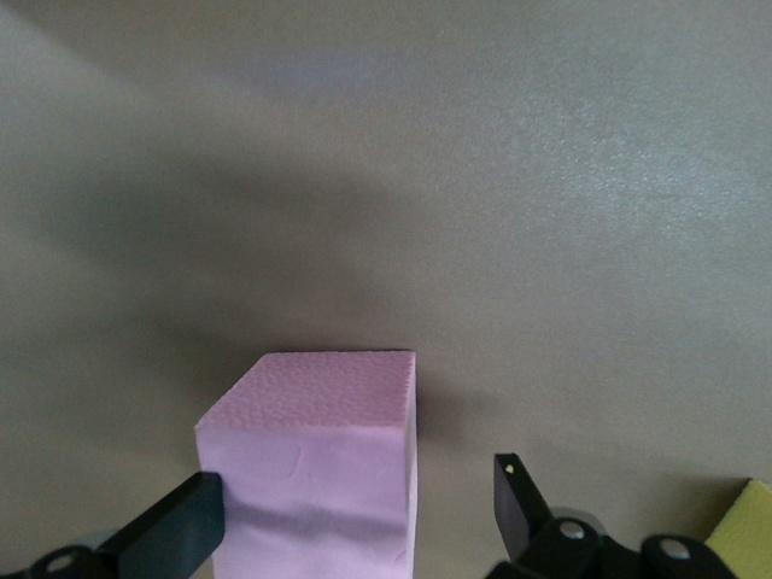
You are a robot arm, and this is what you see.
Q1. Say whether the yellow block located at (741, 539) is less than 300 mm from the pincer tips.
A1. Yes

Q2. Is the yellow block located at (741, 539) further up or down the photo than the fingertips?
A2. The yellow block located at (741, 539) is further down in the photo.

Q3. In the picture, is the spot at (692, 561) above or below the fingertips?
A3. In the picture, the spot at (692, 561) is below the fingertips.

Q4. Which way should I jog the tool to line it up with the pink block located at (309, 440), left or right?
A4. Left, as far as I can tell.

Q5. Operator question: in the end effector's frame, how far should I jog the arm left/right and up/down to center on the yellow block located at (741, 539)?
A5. Go 144 mm right and 35 mm down.

